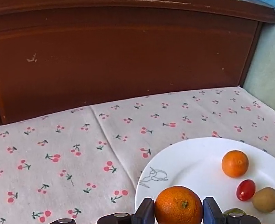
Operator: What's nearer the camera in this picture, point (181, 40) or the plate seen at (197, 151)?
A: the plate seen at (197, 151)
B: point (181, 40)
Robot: A: the plate seen at (197, 151)
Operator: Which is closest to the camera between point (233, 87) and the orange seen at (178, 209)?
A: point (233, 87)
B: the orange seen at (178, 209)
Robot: B: the orange seen at (178, 209)
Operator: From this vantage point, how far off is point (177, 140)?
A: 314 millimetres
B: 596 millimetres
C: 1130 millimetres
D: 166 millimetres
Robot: A: 314 millimetres
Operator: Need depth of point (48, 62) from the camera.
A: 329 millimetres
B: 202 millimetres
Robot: A: 329 millimetres
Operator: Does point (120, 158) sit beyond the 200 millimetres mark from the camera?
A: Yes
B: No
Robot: A: Yes
